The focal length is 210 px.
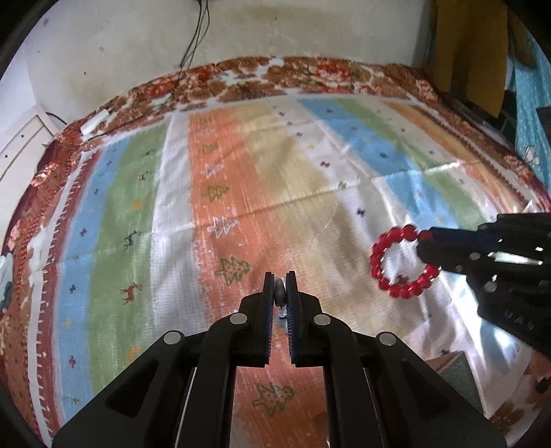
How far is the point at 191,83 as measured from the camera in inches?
24.46

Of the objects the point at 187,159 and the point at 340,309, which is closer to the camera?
the point at 340,309

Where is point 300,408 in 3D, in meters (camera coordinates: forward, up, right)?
(0.146, -0.172, 0.020)

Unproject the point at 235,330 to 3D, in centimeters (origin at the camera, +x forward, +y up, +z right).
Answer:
(7.2, -3.9, -1.7)

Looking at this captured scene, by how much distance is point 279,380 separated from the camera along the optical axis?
0.539 ft

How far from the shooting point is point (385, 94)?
68.3cm

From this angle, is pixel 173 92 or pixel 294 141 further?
pixel 173 92

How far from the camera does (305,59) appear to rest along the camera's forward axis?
0.690 m

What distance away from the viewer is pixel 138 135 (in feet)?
1.490

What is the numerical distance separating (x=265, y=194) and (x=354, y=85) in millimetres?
709

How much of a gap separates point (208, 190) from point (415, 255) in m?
0.321

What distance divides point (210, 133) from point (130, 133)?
0.978 ft

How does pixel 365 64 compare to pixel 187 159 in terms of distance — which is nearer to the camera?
pixel 187 159

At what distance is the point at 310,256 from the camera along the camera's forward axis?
9.81 inches

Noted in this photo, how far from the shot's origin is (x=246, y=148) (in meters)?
0.386

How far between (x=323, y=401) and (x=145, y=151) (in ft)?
1.807

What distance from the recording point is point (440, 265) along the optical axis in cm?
10.8

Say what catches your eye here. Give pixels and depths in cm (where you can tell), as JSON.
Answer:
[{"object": "striped bedspread", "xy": [282, 179], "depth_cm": 32.8}, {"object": "stained pale wall", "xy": [241, 37]}, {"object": "red bead bracelet", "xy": [400, 261]}]
